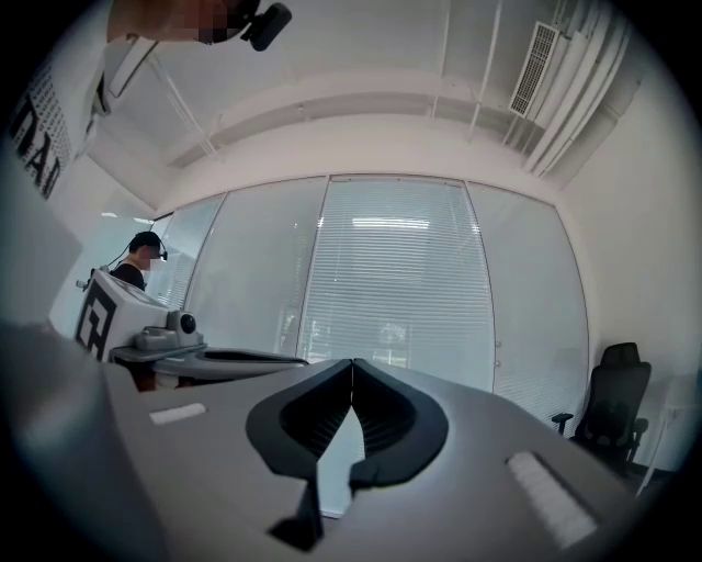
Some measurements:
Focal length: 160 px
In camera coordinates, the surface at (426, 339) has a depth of 72.5 centimeters.
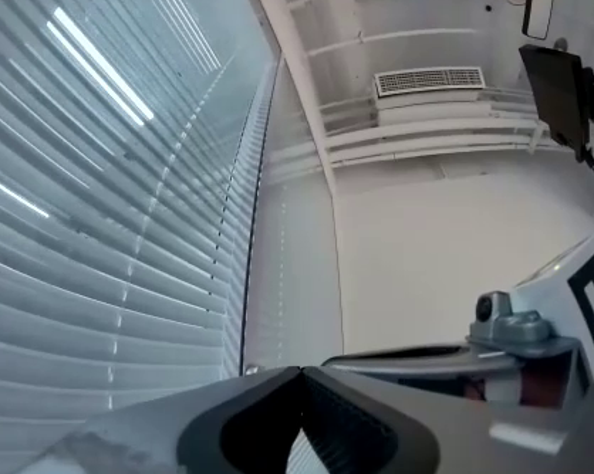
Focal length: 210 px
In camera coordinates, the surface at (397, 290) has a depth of 143.3 centimeters.
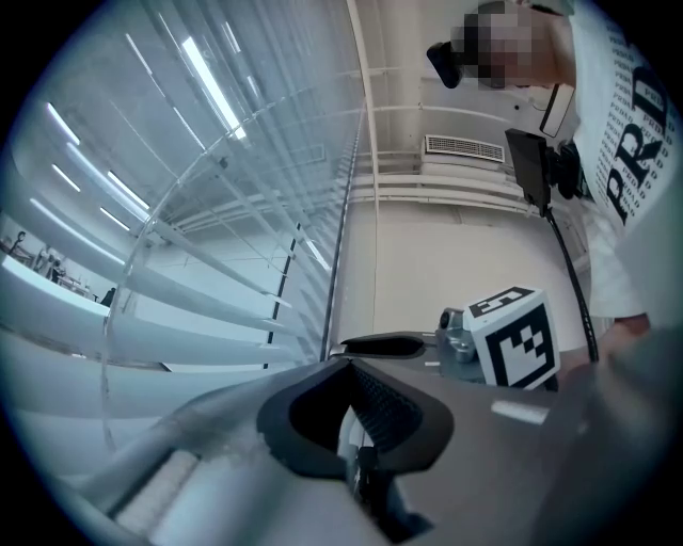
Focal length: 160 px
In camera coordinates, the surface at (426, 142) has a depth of 110.4 centimeters.
